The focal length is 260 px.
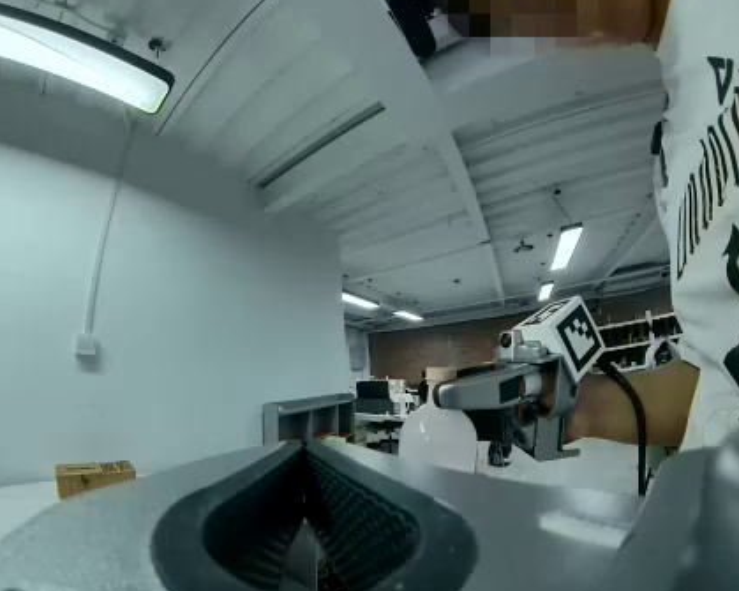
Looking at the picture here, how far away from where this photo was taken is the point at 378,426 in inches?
189.66

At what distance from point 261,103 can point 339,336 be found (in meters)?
1.945

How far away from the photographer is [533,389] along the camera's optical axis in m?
0.244

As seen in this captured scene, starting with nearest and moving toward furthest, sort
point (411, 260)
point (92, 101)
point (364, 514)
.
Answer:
1. point (364, 514)
2. point (92, 101)
3. point (411, 260)

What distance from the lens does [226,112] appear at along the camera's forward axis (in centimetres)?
122.5

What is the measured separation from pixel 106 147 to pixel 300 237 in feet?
5.179

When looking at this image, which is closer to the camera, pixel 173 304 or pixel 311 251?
pixel 173 304

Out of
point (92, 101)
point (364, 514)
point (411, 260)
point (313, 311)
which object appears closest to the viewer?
point (364, 514)

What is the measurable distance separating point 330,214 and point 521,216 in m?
1.990

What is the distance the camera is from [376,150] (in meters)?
1.515

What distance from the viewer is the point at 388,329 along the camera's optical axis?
585.5 centimetres

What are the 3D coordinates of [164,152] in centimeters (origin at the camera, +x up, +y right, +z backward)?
(91.8, -117.8, -121.1)

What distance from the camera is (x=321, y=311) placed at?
230.2 centimetres

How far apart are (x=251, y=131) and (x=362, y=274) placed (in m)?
2.838

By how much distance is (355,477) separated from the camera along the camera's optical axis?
0.078 meters

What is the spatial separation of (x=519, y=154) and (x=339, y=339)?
213.7 centimetres

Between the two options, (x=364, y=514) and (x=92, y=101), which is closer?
(x=364, y=514)

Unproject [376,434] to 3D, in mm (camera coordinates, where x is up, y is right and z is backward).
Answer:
(-2650, 228, -4798)

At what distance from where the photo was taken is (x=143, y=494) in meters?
0.044

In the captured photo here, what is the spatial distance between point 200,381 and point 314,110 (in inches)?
66.58

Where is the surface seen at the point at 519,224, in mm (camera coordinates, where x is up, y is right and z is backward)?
(785, 1695, -2940)

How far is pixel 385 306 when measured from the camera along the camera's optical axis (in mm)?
4693
